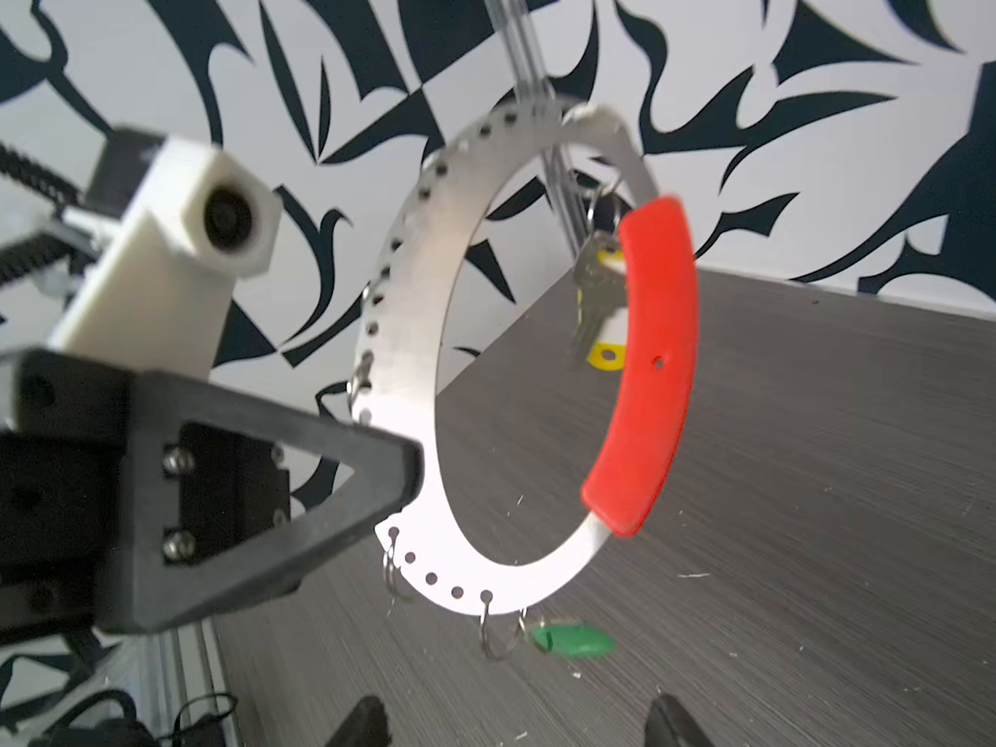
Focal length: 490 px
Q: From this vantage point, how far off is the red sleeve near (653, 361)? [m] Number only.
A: 0.123
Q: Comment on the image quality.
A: Evenly lit, with some blur and slight graininess.
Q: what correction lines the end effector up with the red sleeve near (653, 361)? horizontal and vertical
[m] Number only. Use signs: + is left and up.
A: [-0.036, +0.049]
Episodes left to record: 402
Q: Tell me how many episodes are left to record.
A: There are 402 episodes left to record.
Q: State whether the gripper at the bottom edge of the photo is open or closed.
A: The gripper at the bottom edge is open, with its two fingertips apart.
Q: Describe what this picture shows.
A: A black robot gripper is beside a metal ring with a red grip, small holes along its edge, and keys and tags hanging from it, above a dark wood-grain surface with a black-and-white patterned wall behind.
